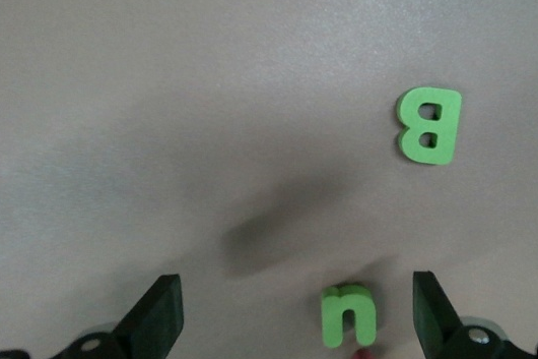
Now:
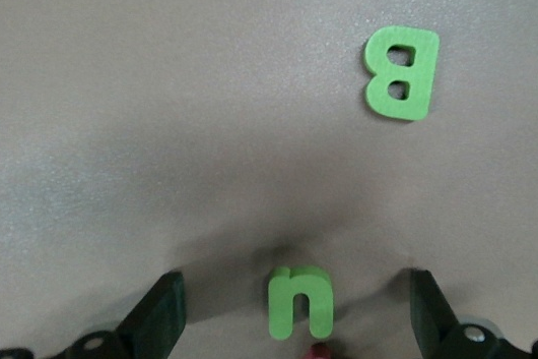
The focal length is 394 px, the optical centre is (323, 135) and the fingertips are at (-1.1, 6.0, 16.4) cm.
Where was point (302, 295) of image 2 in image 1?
[350, 311]
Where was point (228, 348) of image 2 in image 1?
[288, 355]
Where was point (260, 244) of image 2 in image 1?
[311, 268]
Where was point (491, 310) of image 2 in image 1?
[501, 316]
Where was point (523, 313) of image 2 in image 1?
[532, 319]
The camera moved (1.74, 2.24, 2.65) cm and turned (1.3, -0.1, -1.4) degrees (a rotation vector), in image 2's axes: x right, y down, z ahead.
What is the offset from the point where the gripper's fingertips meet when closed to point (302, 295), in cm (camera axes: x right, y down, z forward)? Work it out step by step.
Match in image 1: (350, 311)
Lens distortion: small
Without the rotation = (350, 311) rotated by (-1.3, 0.1, 1.4) degrees = (347, 322)
Parallax in x = 347 - 302 = 45 px
Pixels from centre = 347 - 323 = 24 px
Depth = (focal length · move right - pixels from centre · move ahead) / parallax = (394 · 1.74 - 24 · 2.65) / 45 = (685.56 - 63.6) / 45 = 621.96 / 45 = 13.8 cm
Right of the camera = (x - centre x) · depth / focal length = (302 - 323) · 13.8 / 394 = -0.7 cm
Down from the camera = (y - centre y) · depth / focal length = (295 - 135) · 13.8 / 394 = 5.6 cm
Offset = (right, down, depth) - fingertips = (-0.7, 5.6, 13.8) - (-1.1, 6.0, 16.4) = (0.4, -0.4, -2.6) cm
Is that point where the fingertips would close? maybe
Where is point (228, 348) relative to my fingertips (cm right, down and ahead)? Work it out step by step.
Match in image 1: (288, 355)
Lens distortion: small
Without the rotation = (288, 355) rotated by (-1.3, 0.1, 1.4) degrees = (283, 366)
Parallax in x = 283 - 228 = 55 px
Pixels from centre = 283 - 323 = -40 px
Depth = (focal length · move right - pixels from centre · move ahead) / parallax = (394 · 1.74 - (-40) · 2.65) / 55 = (685.56 - (-106)) / 55 = 791.56 / 55 = 14.4 cm
Right of the camera = (x - centre x) · depth / focal length = (228 - 323) · 14.4 / 394 = -3.5 cm
Down from the camera = (y - centre y) · depth / focal length = (348 - 135) · 14.4 / 394 = 7.8 cm
Offset = (right, down, depth) - fingertips = (-3.5, 7.8, 14.4) - (-1.1, 6.0, 16.4) = (-2.4, 1.8, -2.0) cm
Is that point where the fingertips would close? maybe
